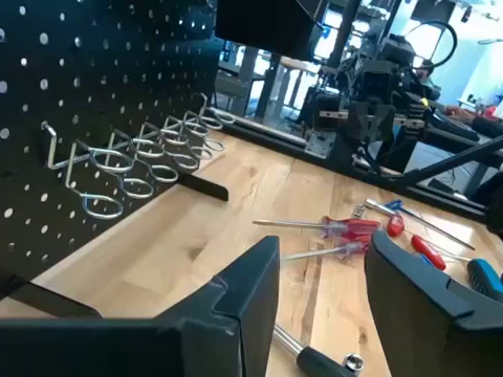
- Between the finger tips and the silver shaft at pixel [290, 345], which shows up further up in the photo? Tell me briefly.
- In the photo, the finger tips appear further up.
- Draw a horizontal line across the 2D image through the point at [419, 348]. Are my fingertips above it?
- Yes.
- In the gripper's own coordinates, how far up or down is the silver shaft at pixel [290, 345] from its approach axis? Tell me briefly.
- Go 6.5 in down.
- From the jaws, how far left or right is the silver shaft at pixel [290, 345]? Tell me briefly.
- About 0.6 in to the left, I think.
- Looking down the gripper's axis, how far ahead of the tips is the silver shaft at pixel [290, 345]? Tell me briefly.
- The silver shaft at pixel [290, 345]: 5.1 in.
